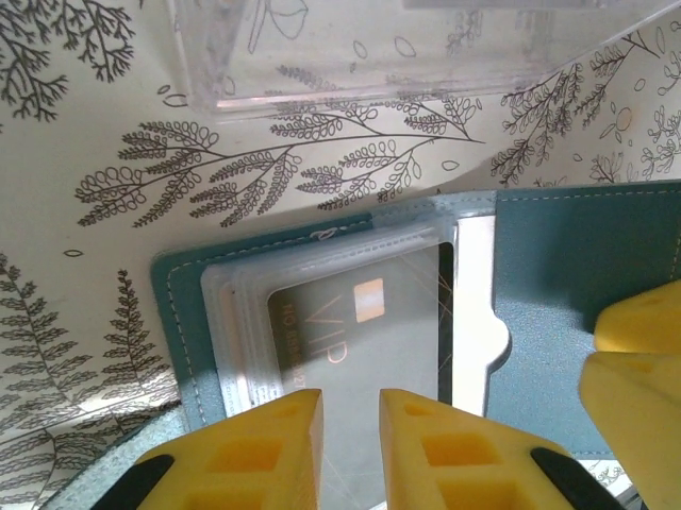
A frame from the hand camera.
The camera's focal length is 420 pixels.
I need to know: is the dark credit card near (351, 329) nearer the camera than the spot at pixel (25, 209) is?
nope

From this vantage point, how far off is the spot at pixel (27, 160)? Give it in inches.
3 inches, roughly.

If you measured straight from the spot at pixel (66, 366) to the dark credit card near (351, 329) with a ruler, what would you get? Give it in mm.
About 67 millimetres apart.

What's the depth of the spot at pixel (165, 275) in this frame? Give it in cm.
I'd say 10 centimetres.

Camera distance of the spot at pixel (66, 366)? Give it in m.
0.09 metres or so.

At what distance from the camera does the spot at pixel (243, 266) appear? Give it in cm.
It's roughly 10 centimetres from the lens.

